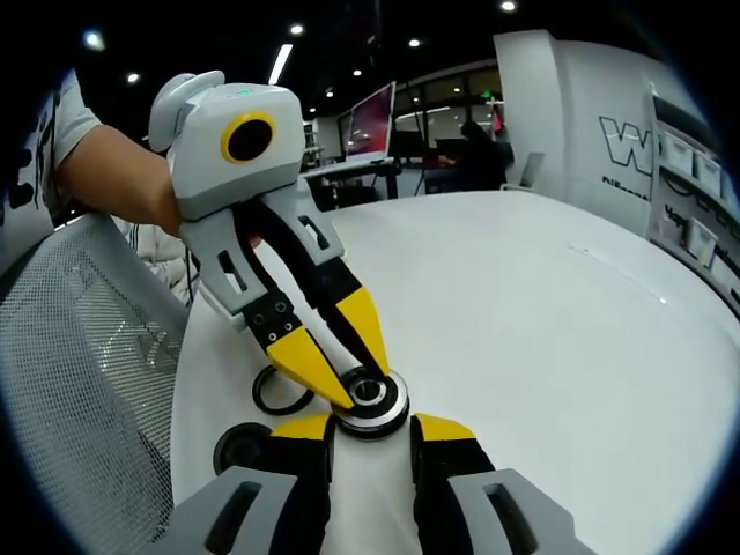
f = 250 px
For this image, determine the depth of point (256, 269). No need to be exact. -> 11 centimetres
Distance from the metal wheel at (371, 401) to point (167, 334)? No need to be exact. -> 26 centimetres
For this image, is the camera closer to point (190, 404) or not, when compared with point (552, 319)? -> yep
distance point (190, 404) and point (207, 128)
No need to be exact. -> 17 centimetres
